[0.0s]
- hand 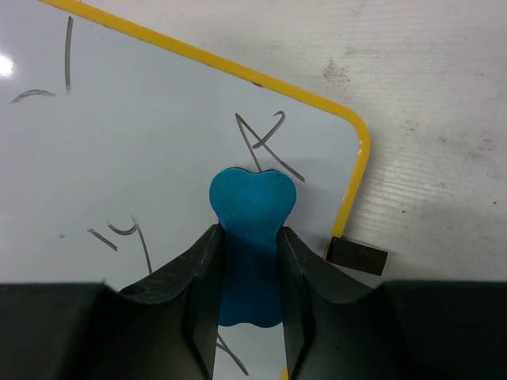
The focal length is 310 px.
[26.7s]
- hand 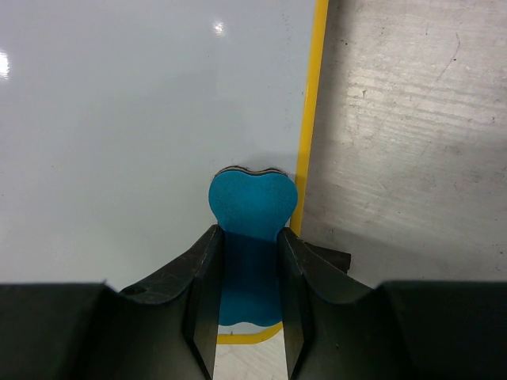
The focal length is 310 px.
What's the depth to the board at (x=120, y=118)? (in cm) Approx. 14.6 centimetres.
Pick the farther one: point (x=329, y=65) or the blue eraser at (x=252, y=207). Point (x=329, y=65).
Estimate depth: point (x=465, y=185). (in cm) Approx. 13.7 centimetres.
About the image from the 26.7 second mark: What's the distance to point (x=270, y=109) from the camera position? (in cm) Approx. 14.2 centimetres.
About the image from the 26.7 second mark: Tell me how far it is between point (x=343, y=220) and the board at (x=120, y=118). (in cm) Approx. 12.4 centimetres.
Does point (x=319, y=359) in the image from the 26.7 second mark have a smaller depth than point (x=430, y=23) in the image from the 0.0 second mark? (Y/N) Y.
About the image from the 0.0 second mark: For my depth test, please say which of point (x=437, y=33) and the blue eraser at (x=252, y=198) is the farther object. Point (x=437, y=33).
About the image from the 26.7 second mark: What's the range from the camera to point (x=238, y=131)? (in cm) Approx. 14.5 centimetres.
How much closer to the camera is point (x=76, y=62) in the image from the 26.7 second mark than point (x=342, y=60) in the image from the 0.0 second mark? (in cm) 5.8 centimetres.
